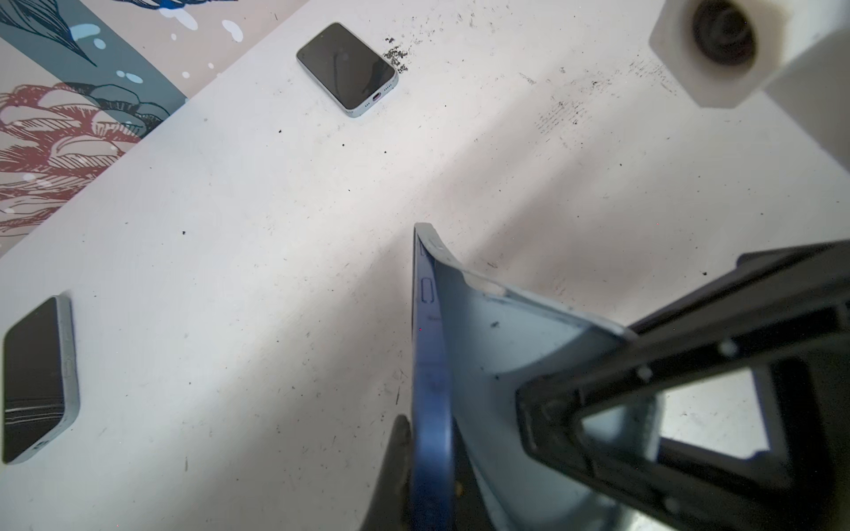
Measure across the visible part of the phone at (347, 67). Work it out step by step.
Physical span ≈ 7.2 cm
Opposite edges: (324, 89), (368, 48)
Apparent span = √((368 - 324)² + (89 - 48)²) = 60 px
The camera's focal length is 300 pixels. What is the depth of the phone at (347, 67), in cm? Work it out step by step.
Distance = focal length · physical span / apparent span = 300 · 7.2 / 60 = 36.0 cm
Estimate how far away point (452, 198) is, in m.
0.277
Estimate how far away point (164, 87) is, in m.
0.424
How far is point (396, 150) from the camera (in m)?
0.312
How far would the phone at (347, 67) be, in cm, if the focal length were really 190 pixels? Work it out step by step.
Distance = focal length · physical span / apparent span = 190 · 7.2 / 60 = 22.8 cm
